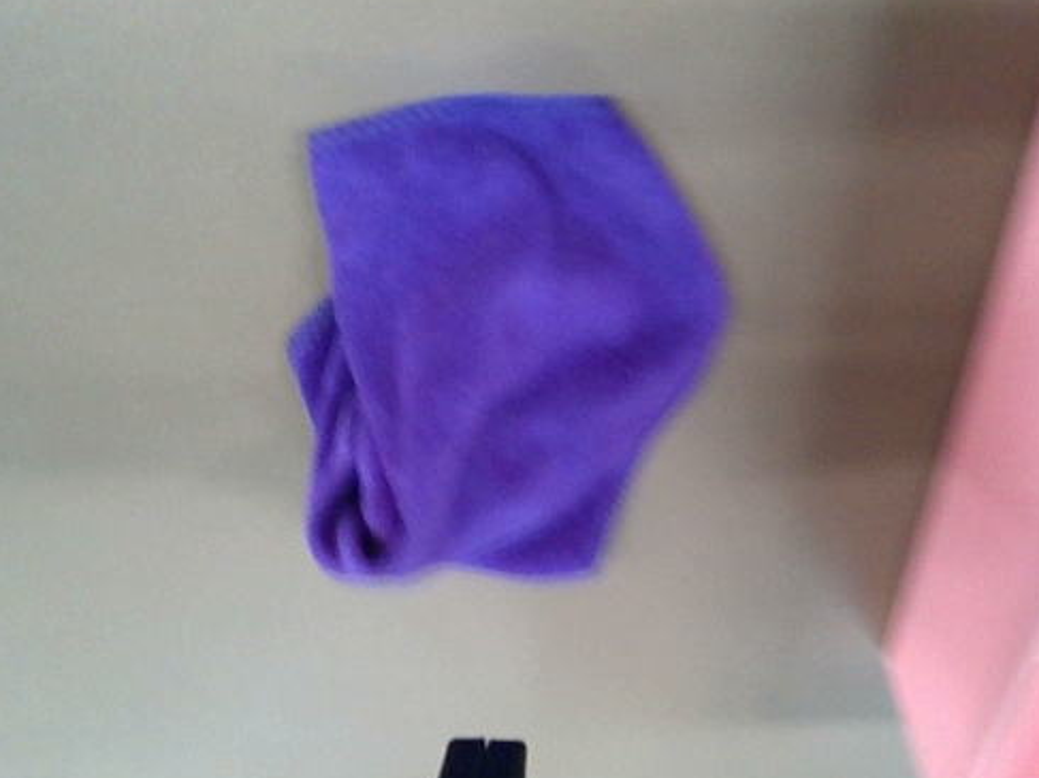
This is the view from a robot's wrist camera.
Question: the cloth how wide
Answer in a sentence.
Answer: The true width of the cloth is 5.8 inches.

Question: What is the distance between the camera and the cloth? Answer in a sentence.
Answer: The cloth lies at roughly 10.6 inches from the camera.

